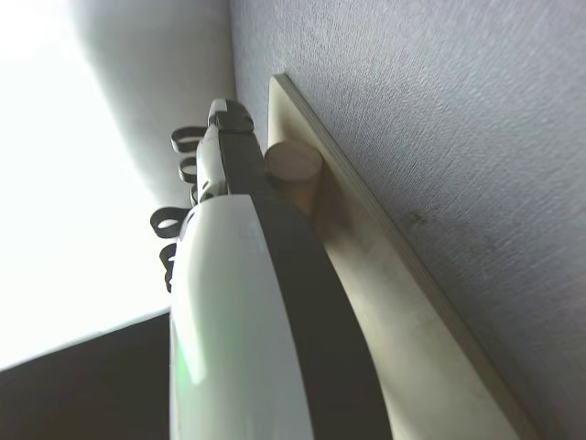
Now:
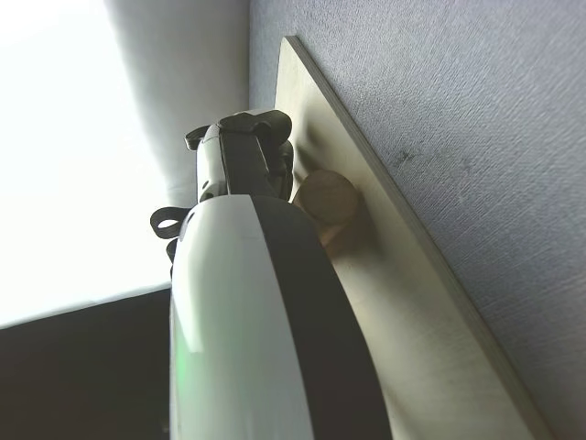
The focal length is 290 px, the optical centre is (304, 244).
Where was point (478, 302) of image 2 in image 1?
[508, 378]
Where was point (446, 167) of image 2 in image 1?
[466, 241]
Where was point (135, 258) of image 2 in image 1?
[136, 287]
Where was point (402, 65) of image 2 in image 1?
[409, 127]
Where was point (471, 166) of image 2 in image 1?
[495, 246]
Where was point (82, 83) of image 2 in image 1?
[63, 128]
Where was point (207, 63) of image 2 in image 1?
[191, 94]
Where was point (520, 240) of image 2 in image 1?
[556, 333]
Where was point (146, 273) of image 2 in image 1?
[149, 299]
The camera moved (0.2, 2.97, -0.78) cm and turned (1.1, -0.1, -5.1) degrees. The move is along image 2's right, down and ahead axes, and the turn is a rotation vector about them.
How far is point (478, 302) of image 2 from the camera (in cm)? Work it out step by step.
Same point in image 1: (508, 378)
Lens distortion: too large to triangulate
Depth by eye ≈ 9.4 cm
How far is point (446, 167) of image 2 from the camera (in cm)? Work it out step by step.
Same point in image 1: (466, 241)
Lens distortion: small
With the camera's turn undone = (466, 241) rotated by (-1.1, 0.1, 5.1) degrees = (466, 261)
Shift in y = 261 − 167 = 94 px
Pixels from centre = 261 − 244 = 17 px
Depth = (focal length × move down − pixels from centre × move ahead) ÷ shift = (290 × 2.97 − 17 × (-0.78)) ÷ 94 = (861.3 − (-13.26)) ÷ 94 = 874.56 ÷ 94 = 9.3 cm
